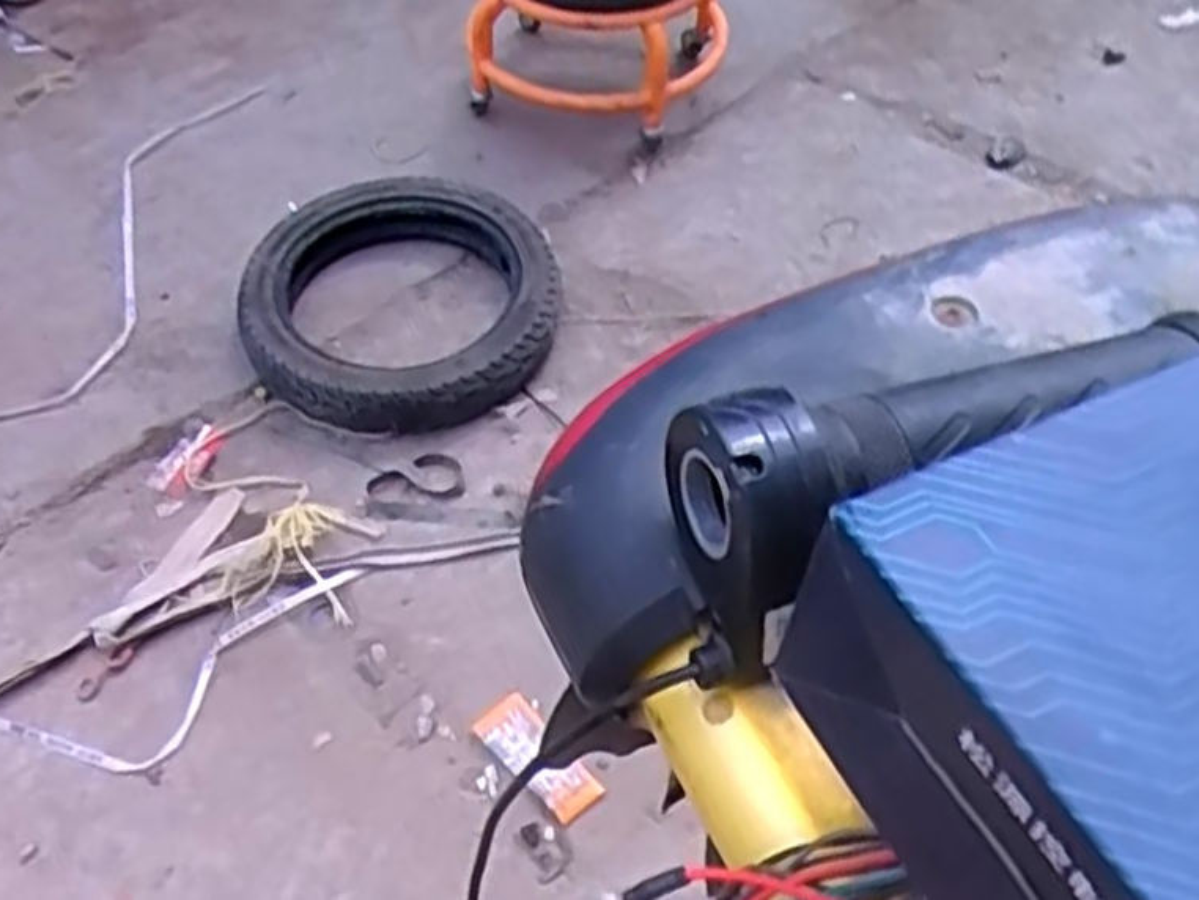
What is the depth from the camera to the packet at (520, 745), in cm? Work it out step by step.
Edge pixels: (491, 706), (586, 811)
Physical size parallel to the image plane ≈ 11.6 cm
Size in pixels = √((586 − 491)² + (811 − 706)²) = 142 px
Focal length ≈ 1110 px
Depth = focal length × physical size / size in pixels = 1110 × 11.6 / 142 = 90.7 cm
